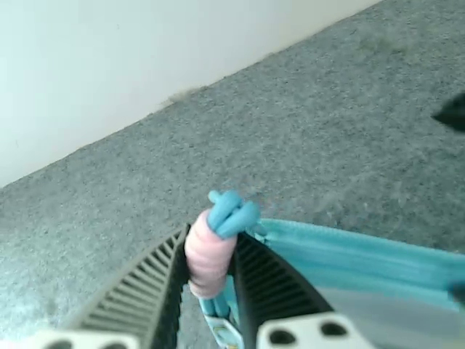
Prompt: Do you know how wide the blue knot is? Answer in cm. Tell me briefly.
Response: Probably around 1.4 cm.

Prompt: Distance between the pink tag near x=209, y=260 and the grey mat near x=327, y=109 please
Answer in cm. Tell me briefly.
Response: Roughly 32.4 cm in a straight line.

Prompt: Does the grey mat or the blue knot sit farther from the camera? Answer in a sentence.
Response: It would be the grey mat.

Prompt: How far away from the viewer does the pink tag sit? Answer in cm. Answer in a sentence.
Response: It's 9.7 cm away.

